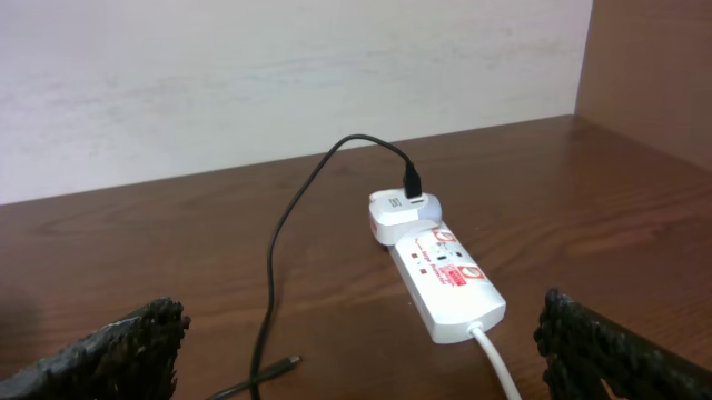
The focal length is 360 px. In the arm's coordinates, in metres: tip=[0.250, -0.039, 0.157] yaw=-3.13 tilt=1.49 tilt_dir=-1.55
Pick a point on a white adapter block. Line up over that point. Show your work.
White adapter block: pixel (458, 300)
Where the gripper would land: below the image
Gap right in the image ≈ 0.067 m
Gap up in the image ≈ 0.144 m
Image right, in the arm's axes = (cos(yaw), sin(yaw)) = (cos(-3.13), sin(-3.13)) = (-1.000, -0.012)
Image up, in the arm's axes = (-sin(yaw), cos(yaw)) = (0.012, -1.000)
Move = gap right × image right + gap up × image up = 0.067 × (-1.000, -0.012) + 0.144 × (0.012, -1.000) = (-0.065, -0.145) m
Goal = tip + move = (0.250, -0.039) + (-0.065, -0.145) = (0.185, -0.184) m
Length of the move = √((-0.065)² + (-0.145)²) = 0.159 m
Lined up before the move (within 0.02 m)? 0.159 ≥ 0.02, so no
